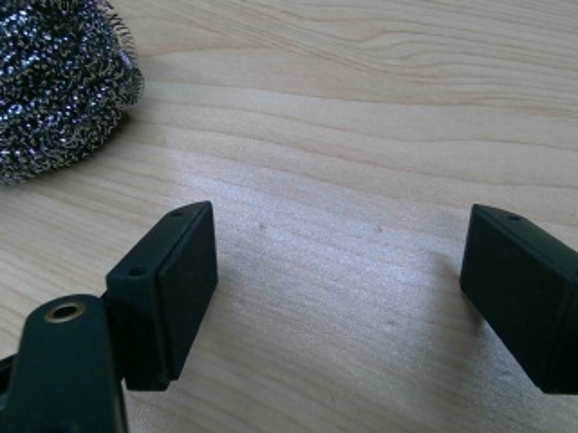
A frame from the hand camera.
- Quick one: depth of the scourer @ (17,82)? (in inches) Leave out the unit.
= 4.0
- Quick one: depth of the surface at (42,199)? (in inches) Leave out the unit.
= 5.0
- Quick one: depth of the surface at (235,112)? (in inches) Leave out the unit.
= 5.5
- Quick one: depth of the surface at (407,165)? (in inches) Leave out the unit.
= 5.0
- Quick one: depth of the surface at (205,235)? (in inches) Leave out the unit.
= 3.5
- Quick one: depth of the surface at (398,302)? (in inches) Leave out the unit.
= 4.2
